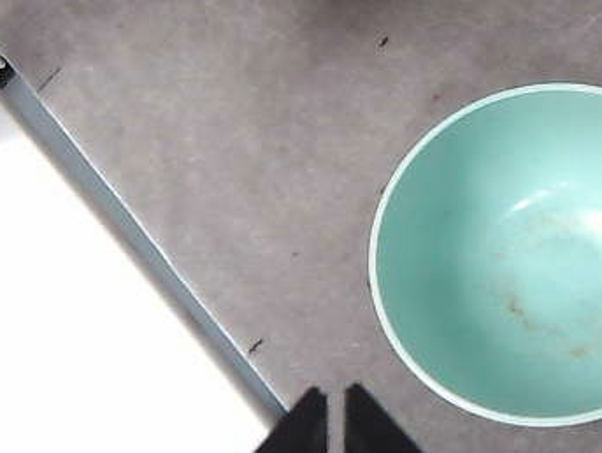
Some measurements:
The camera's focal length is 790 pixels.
(1) Not the pixel distance, the real one: how far is the point at (200,43) from the bowl located at (555,253) (metres)?
Solution: Estimated: 0.23 m.
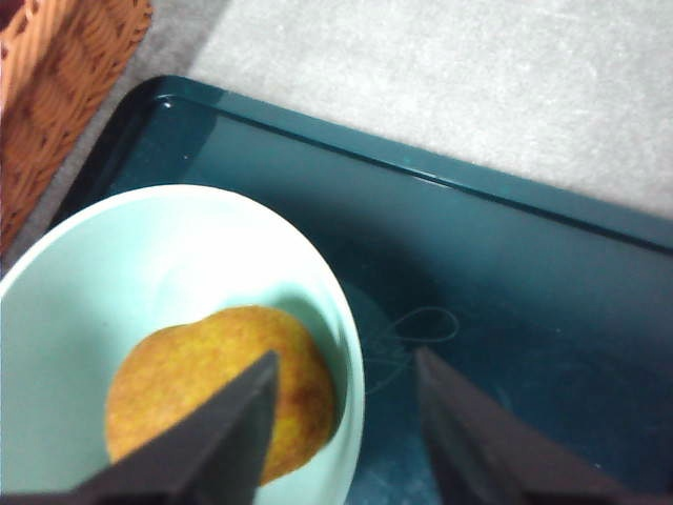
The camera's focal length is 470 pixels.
(2) Not the pixel distance, the real one: how far is the orange-brown fruit located at (200,379) from the point at (368,402) (metres)?
Solution: Estimated: 0.06 m.
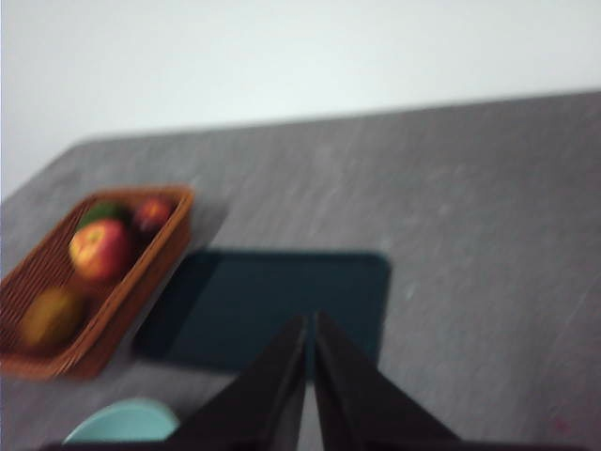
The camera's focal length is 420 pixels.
(3) Not the pixel distance, the real one: how far is the point at (92,210) from the flat dark tray located at (272,305) (metres)?
Solution: Estimated: 0.30 m.
